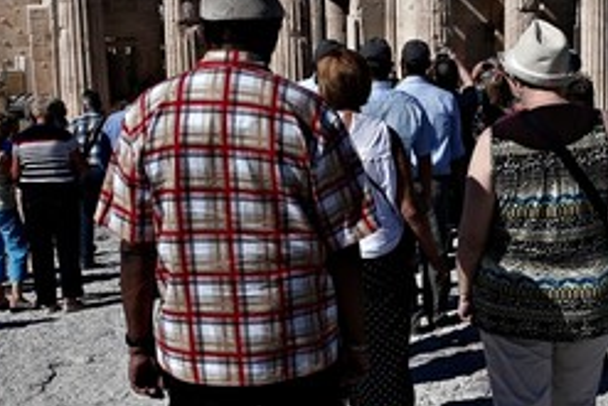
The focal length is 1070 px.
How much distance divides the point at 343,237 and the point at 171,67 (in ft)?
59.3

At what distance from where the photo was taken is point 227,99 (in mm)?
3321

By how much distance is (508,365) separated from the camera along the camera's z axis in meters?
4.13

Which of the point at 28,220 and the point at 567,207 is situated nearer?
the point at 567,207

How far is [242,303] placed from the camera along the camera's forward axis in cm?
337

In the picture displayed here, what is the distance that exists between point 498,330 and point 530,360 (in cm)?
17

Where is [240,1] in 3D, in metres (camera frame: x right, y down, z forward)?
(-0.19, -0.63, 3.40)

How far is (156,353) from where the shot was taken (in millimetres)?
3605

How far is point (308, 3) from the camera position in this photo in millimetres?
21989

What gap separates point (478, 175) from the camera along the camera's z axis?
4063 mm

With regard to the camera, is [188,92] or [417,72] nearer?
[188,92]

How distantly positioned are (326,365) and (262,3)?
1.17 m

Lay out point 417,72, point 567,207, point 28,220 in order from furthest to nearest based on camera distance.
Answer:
point 28,220, point 417,72, point 567,207

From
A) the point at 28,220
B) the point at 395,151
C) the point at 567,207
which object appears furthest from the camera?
the point at 28,220

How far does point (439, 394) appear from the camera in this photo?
6.12 metres

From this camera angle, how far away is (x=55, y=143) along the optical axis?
8311 mm

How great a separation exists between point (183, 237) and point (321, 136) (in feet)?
1.72

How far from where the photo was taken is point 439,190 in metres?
7.18

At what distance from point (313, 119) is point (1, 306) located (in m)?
5.88

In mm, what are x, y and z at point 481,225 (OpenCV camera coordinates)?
(687, 86, 4107)

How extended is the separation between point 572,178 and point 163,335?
1.60m

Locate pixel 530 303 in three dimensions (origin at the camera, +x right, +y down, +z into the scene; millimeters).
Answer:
(857, 384, 3985)

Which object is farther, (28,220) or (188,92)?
(28,220)
